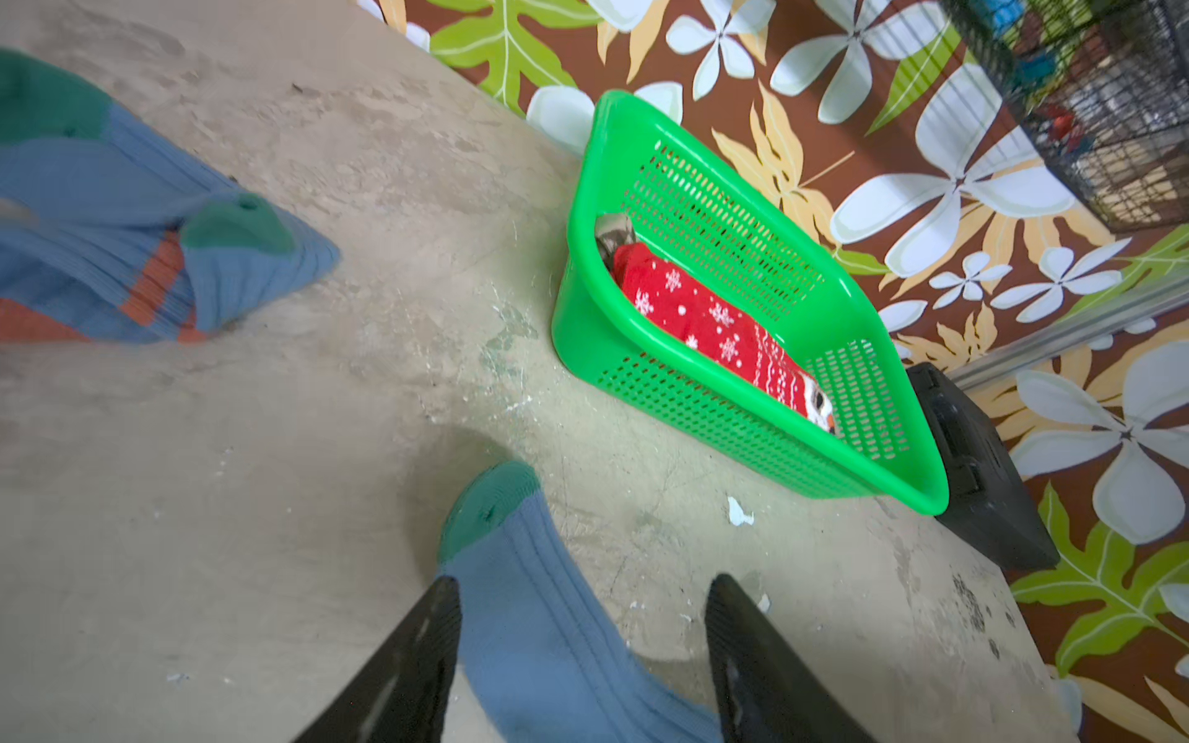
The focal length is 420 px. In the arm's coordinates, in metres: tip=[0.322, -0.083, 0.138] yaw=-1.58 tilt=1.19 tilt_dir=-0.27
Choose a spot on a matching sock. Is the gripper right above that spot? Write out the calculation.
Matching sock: at (129, 257)
Going straight down, the gripper lands at: (429, 648)
Gap right in the picture ≈ -0.153 m
Gap up in the picture ≈ 0.116 m
Picture right, in the arm's axes = (cos(yaw), sin(yaw)) = (cos(-1.58), sin(-1.58)) = (-0.009, -1.000)
Picture up, in the arm's axes = (-sin(yaw), cos(yaw)) = (1.000, -0.009)
Move = gap right × picture right + gap up × picture up = -0.153 × (-0.009, -1.000) + 0.116 × (1.000, -0.009) = (0.117, 0.152) m
New position = tip + move = (0.322, -0.083) + (0.117, 0.152) = (0.439, 0.069) m
Length of the move = √(0.117² + 0.152²) = 0.192 m
Lined up (within 0.02 m)? 0.192 ≥ 0.02, so no
